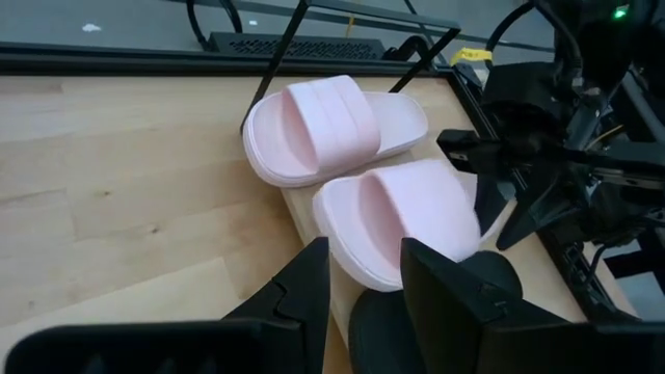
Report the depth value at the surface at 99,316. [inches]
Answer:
Approximately 9.7 inches.
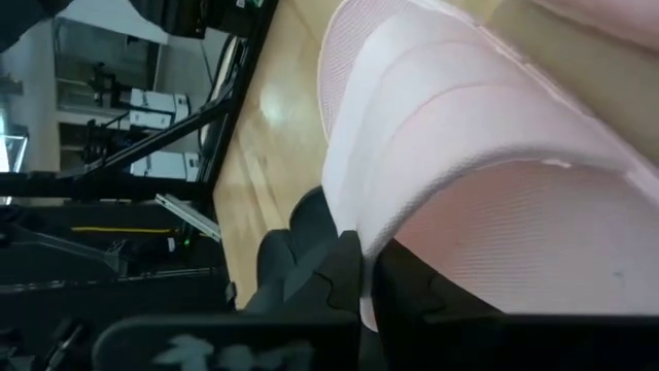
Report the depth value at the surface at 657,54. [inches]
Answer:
Approximately 5.5 inches.
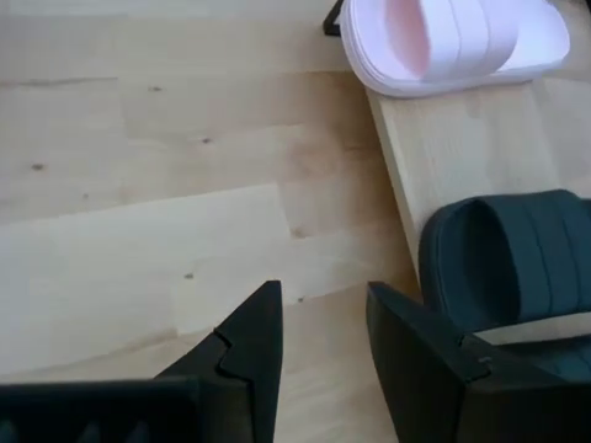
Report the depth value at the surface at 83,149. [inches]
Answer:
Approximately 10.2 inches.
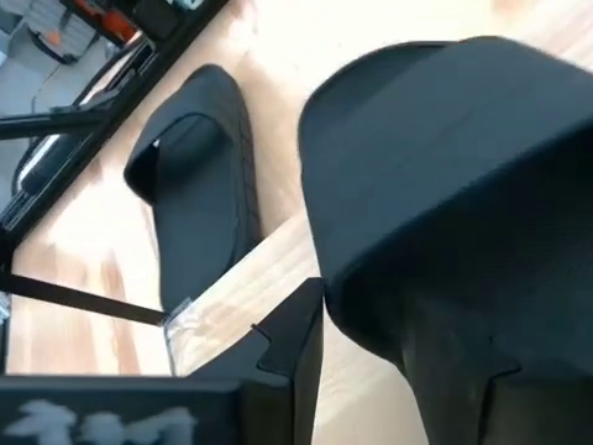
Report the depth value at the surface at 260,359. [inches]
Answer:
Approximately 2.4 inches.
